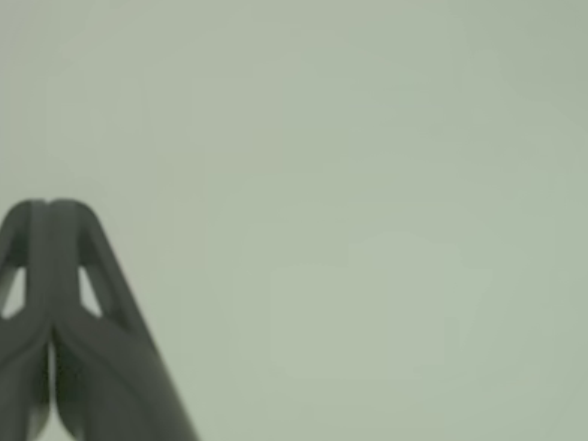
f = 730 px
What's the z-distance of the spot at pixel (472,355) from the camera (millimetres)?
Roughly 642mm from the viewpoint.
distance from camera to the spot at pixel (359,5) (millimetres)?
About 484mm from the camera.
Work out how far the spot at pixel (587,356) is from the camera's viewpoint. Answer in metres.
I'd estimate 0.658m.
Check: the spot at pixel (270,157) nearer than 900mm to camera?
yes
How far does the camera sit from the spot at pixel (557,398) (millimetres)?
Maybe 676mm.
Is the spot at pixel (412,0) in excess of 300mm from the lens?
yes
